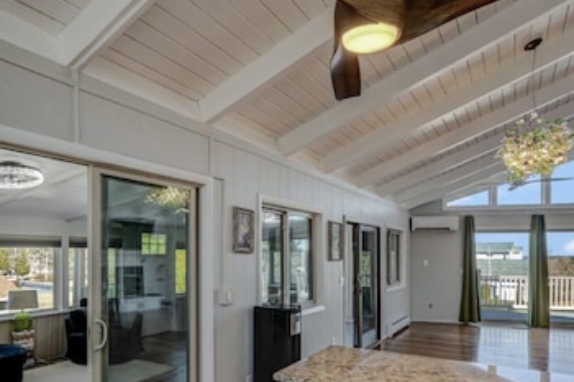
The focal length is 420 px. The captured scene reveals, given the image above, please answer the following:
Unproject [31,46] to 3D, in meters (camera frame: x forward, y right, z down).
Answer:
(2.08, -1.29, -0.71)

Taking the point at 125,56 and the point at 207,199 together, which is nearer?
the point at 125,56

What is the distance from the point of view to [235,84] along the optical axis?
3034 mm

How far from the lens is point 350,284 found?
6248mm

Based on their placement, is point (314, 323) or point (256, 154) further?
point (314, 323)

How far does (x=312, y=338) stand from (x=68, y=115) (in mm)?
3617

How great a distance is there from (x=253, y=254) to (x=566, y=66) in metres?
3.67

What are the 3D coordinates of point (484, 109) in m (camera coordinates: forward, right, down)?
(5.36, 2.25, -0.89)

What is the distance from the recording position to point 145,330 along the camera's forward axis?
2702mm

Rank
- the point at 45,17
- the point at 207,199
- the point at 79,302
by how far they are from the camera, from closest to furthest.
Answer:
the point at 45,17, the point at 207,199, the point at 79,302

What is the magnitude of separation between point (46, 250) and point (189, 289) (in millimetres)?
4539

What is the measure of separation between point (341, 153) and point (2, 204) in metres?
4.48

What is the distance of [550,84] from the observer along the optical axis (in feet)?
16.3

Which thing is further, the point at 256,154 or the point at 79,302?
the point at 79,302

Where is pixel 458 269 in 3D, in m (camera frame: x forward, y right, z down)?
(9.93, 3.86, 1.89)

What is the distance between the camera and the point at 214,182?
11.0 ft

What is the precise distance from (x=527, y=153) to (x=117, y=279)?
3.60 m

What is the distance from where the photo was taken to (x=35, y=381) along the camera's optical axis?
14.5 ft

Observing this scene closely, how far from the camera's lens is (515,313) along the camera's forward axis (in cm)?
977

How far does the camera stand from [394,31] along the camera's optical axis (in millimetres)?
1691

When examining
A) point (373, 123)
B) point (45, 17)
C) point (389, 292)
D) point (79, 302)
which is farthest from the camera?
point (389, 292)

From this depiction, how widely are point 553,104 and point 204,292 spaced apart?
206 inches

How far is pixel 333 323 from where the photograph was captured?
17.8 ft
